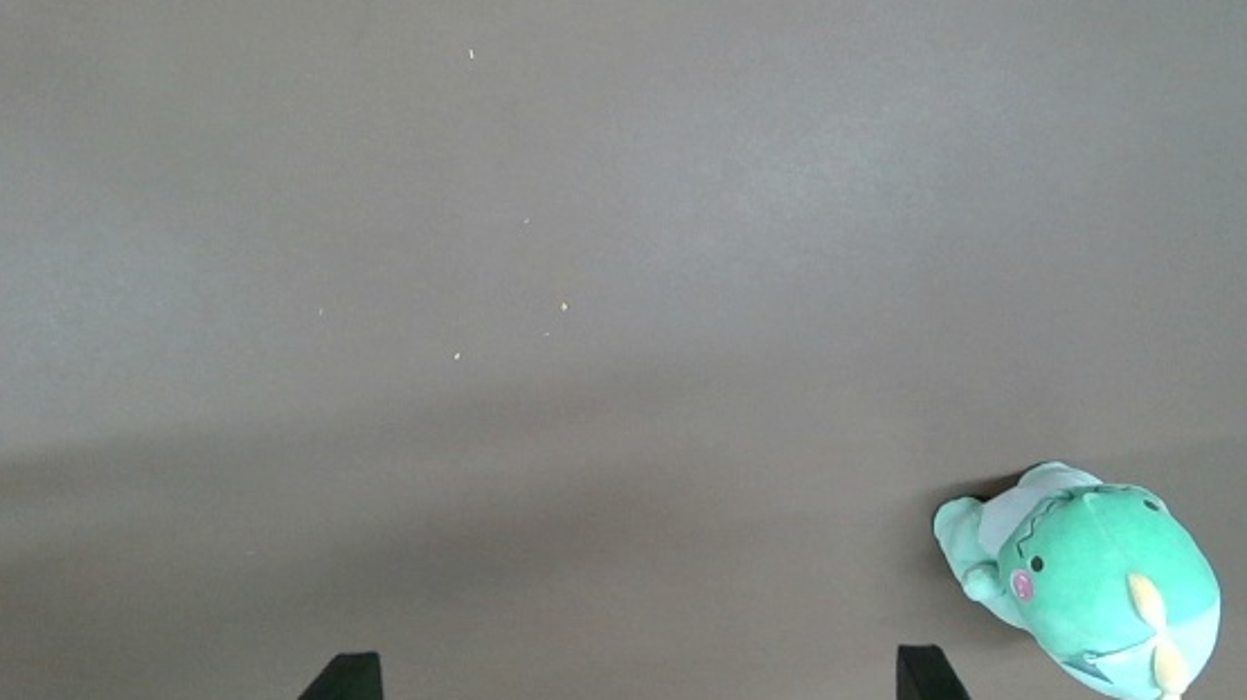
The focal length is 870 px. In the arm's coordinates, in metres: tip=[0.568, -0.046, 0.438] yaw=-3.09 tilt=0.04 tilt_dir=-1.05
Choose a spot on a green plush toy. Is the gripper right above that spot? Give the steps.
Green plush toy: pixel (1081, 559)
Going straight down, the gripper lands at: (687, 382)
Gap right in the picture ~ 0.202 m
Gap up in the picture ~ -0.072 m
Picture right, in the arm's axes = (cos(yaw), sin(yaw)) = (cos(-3.09), sin(-3.09)) = (-0.999, -0.052)
Picture up, in the arm's axes = (-sin(yaw), cos(yaw)) = (0.052, -0.999)
Move = gap right * picture right + gap up * picture up = 0.202 * (-0.999, -0.052) + (-0.072) * (0.052, -0.999) = (-0.206, 0.061) m
Goal = tip + move = (0.568, -0.046) + (-0.206, 0.061) = (0.362, 0.015) m
Length of the move = sqrt((-0.206)**2 + 0.061**2) = 0.215 m
Lined up (within 0.02 m)? 0.215 >= 0.02, so no
